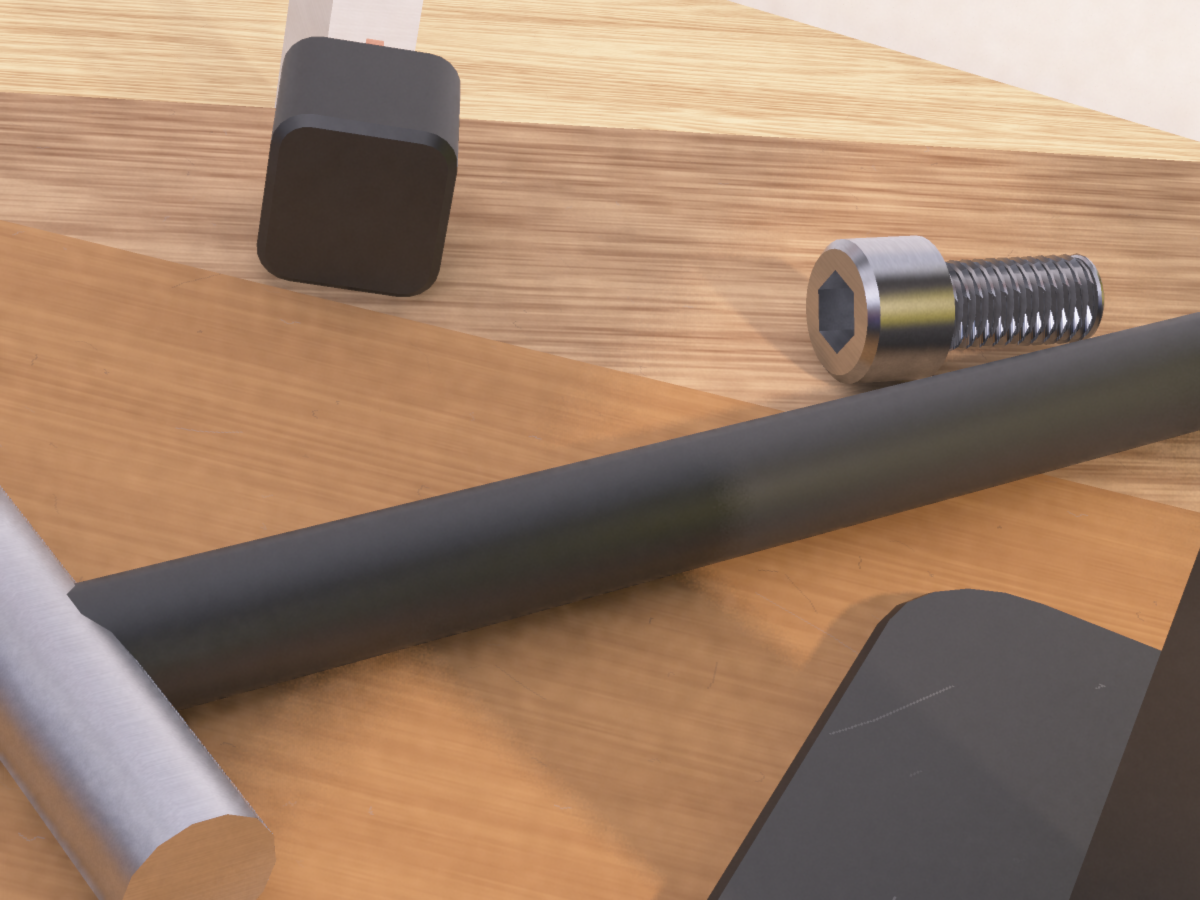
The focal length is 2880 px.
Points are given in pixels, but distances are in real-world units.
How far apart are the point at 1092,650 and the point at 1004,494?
6.5cm

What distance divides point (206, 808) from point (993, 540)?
0.205m

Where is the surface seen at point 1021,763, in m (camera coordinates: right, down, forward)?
(0.074, 0.055, 0.506)

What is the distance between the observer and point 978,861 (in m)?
0.481

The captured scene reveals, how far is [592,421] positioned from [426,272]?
0.171 ft

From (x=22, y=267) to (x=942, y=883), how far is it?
241 millimetres

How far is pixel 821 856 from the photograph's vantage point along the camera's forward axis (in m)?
0.475

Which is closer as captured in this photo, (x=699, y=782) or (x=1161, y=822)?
(x=1161, y=822)

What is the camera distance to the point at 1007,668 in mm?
528

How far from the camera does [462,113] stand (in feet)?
8.429

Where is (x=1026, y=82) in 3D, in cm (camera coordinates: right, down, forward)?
(41.8, -36.0, 282.5)

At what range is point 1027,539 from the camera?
0.583 meters

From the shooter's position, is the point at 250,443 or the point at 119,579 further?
the point at 250,443

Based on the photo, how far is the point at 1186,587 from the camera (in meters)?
0.376

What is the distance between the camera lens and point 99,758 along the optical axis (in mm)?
441

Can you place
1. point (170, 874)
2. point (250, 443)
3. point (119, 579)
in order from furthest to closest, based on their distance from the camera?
point (250, 443)
point (119, 579)
point (170, 874)

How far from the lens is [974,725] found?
0.512 metres
